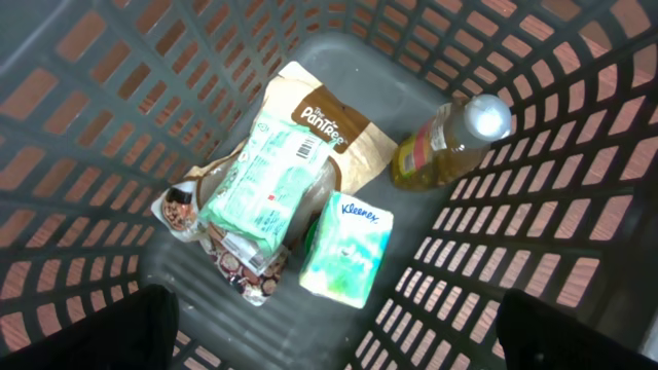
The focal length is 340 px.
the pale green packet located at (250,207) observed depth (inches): 11.7
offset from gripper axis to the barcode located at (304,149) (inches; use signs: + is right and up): [-0.9, -1.5]
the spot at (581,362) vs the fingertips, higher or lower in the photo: lower
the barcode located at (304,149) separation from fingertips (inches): 9.3
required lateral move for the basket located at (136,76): left
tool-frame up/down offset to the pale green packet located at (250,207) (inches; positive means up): -3.0
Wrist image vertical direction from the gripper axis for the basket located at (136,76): up
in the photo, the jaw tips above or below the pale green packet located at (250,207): below
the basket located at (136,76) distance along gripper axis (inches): 5.6
